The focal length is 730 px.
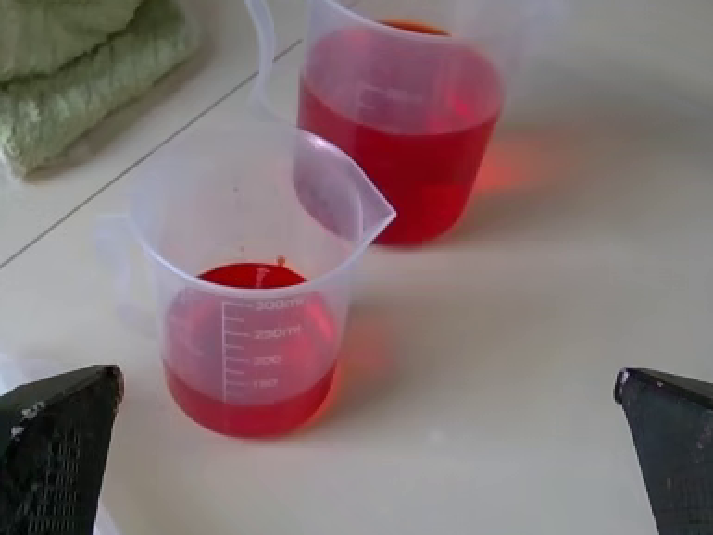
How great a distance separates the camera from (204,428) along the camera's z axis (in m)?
0.273

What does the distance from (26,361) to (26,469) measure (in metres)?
0.236

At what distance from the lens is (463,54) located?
0.950 feet

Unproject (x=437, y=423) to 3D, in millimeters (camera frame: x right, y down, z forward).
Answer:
(31, 61, 284)

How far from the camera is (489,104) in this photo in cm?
31.1

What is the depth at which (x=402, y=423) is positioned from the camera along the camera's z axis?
282mm

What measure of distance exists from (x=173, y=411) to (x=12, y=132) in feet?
0.515

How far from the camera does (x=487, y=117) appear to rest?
315 millimetres

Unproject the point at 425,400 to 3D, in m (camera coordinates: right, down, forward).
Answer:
(0.027, 0.053, 0.290)

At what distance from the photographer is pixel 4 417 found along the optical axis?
2.77 inches

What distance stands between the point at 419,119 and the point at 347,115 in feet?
0.100

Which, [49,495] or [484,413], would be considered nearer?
[49,495]

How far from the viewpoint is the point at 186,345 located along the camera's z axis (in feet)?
0.794

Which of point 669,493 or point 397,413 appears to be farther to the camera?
point 397,413

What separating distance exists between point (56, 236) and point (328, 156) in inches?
5.96

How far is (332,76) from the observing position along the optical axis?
0.306m

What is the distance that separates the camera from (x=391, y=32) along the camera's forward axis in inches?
11.15

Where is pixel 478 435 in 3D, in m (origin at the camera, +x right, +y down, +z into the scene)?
(0.047, 0.065, 0.281)

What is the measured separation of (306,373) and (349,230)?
2.04 inches

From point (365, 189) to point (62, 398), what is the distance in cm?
17.9
